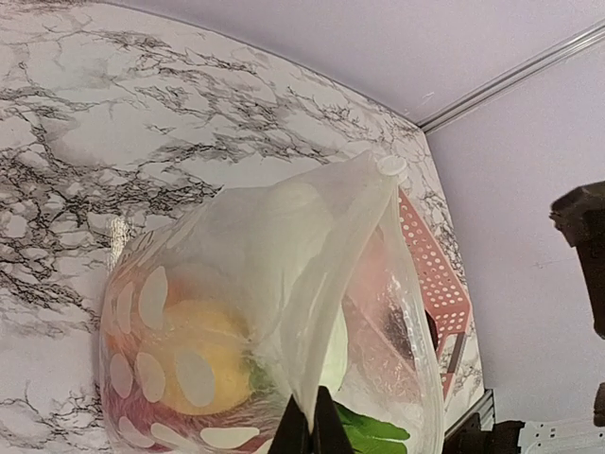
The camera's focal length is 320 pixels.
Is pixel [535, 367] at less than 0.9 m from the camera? Yes
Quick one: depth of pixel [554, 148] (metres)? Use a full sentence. The range from the camera to pixel [554, 148] is 0.571 m.
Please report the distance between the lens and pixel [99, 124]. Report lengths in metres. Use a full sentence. Pixel [99, 124] is at a depth of 0.276 m.
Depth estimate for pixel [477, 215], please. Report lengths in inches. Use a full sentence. Pixel [477, 215] lies at roughly 28.4 in from the camera.
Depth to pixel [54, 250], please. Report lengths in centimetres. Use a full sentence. The estimated depth of pixel [54, 250] from the camera is 21.9 cm.
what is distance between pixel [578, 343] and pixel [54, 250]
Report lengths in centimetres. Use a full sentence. A string stretched from pixel [578, 343] to pixel [54, 250] would measure 89.4 cm.
